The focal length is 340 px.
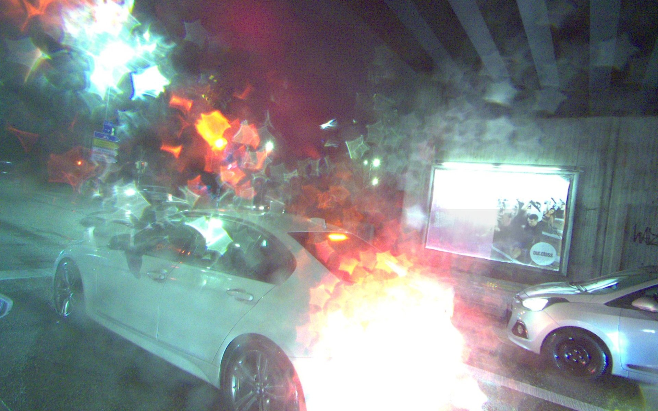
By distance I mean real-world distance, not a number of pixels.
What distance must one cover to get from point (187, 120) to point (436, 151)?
68.2m

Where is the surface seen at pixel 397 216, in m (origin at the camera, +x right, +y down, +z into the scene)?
(2.85, 0.06, 14.48)

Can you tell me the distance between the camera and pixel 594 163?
29.3ft

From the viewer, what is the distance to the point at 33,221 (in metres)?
10.7

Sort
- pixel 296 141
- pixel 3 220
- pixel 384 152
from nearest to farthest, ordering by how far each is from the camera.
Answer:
pixel 3 220
pixel 296 141
pixel 384 152

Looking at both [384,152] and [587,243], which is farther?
[384,152]

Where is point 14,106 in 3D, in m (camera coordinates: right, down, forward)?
(-48.78, -16.17, 52.18)

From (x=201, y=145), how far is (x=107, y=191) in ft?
66.4

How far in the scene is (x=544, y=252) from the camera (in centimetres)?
929

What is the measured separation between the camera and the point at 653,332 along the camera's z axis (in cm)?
360

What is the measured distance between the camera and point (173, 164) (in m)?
41.3

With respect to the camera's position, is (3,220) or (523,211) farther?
(3,220)

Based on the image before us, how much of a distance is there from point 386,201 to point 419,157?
209 inches

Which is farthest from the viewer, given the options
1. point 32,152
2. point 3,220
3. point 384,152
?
point 32,152

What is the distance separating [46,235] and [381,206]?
480 inches

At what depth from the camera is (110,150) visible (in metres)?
24.8

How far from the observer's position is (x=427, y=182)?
1102cm

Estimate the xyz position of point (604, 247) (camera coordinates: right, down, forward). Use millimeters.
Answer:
(7103, 819, 8781)

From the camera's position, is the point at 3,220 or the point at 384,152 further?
the point at 384,152

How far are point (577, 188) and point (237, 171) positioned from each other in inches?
423

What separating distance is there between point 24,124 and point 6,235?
62.0m

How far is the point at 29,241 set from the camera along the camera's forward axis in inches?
297

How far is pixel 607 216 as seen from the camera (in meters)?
8.76
